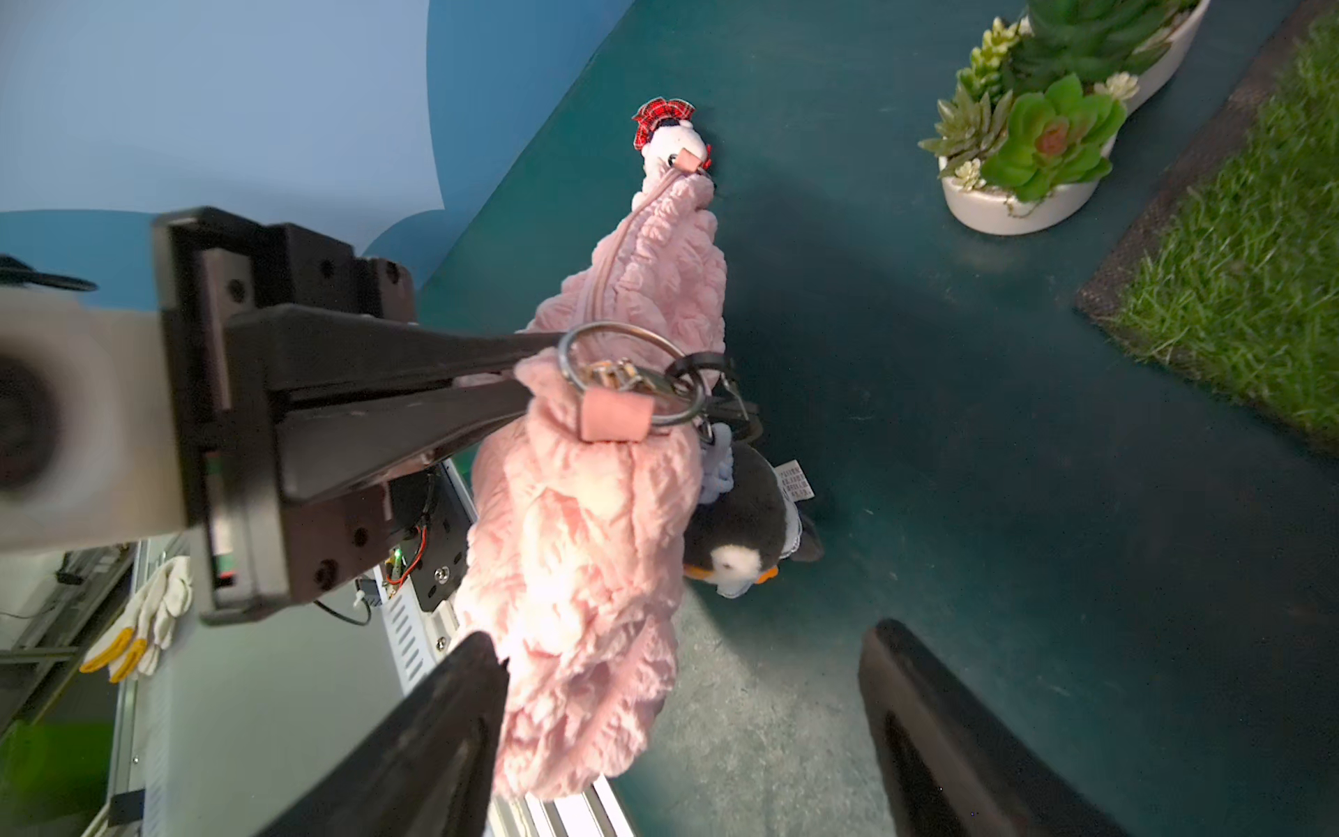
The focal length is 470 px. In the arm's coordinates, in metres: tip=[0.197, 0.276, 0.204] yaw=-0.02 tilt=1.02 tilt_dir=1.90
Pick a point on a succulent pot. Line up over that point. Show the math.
Succulent pot: pixel (1029, 194)
Where the gripper would land: (855, 661)
Gap right in the image: about 0.126 m
Gap up in the image: about 0.203 m
Image right, in the arm's axes = (cos(yaw), sin(yaw)) = (cos(-0.02), sin(-0.02)) = (1.000, -0.020)
Image up, in the arm's axes = (-sin(yaw), cos(yaw)) = (0.020, 1.000)
Move = gap right * image right + gap up * image up = 0.126 * (1.000, -0.020) + 0.203 * (0.020, 1.000) = (0.130, 0.200) m
New position = tip + move = (0.197, 0.276) + (0.130, 0.200) = (0.327, 0.476) m
Length of the move = sqrt(0.130^2 + 0.200^2) = 0.239 m
Lined up before the move (within 0.02 m)? 0.239 >= 0.02, so no
